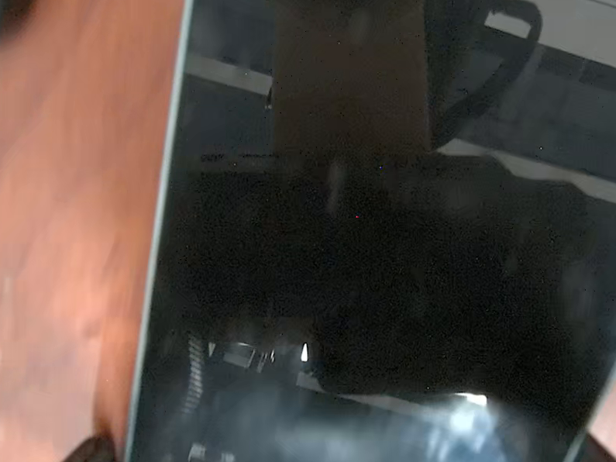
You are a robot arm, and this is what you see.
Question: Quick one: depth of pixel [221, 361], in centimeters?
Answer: around 8.3 centimeters

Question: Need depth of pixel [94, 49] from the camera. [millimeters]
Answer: around 75 millimeters

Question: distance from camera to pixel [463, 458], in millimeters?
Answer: around 89 millimeters

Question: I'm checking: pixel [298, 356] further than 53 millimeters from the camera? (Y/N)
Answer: Y

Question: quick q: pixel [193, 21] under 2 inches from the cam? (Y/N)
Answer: N

